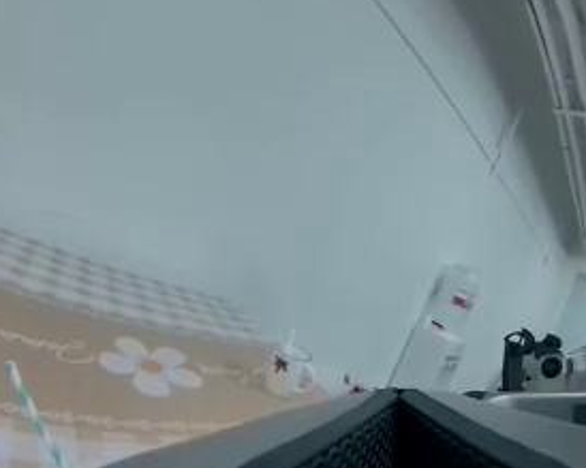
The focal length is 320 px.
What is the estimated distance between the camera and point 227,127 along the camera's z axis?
102.5cm

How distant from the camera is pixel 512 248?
2295 millimetres

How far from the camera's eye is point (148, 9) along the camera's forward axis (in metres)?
0.82

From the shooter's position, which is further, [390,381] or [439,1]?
[390,381]

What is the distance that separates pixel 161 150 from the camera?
94.9 cm

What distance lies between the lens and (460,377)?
2353 mm

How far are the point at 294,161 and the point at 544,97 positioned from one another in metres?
2.45

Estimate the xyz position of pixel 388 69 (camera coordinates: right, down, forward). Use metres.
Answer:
(0.378, -0.719, 1.257)

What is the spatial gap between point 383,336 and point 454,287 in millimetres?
517

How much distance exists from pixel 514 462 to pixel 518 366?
185.4 centimetres

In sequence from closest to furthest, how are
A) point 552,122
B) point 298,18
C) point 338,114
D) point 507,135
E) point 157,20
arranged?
point 157,20 < point 298,18 < point 338,114 < point 507,135 < point 552,122

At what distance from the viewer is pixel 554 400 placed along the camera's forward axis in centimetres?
12.5

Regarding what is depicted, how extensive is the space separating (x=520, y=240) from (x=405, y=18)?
7.134ft

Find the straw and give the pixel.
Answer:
(37, 422)

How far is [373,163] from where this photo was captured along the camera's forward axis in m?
1.35

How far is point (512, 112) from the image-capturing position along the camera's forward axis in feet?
6.07

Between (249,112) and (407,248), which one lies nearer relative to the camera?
(249,112)

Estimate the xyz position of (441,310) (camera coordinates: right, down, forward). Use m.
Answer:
(0.852, 0.468, 1.727)
